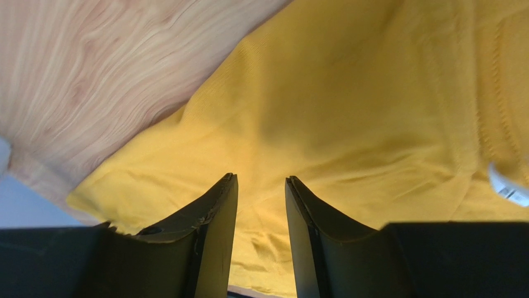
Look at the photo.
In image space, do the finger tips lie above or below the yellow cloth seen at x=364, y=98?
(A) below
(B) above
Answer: A
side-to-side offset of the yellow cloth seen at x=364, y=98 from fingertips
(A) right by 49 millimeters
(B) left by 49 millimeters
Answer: A
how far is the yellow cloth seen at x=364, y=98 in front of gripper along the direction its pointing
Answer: 15 millimeters
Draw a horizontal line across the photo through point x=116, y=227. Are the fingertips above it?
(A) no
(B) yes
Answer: B
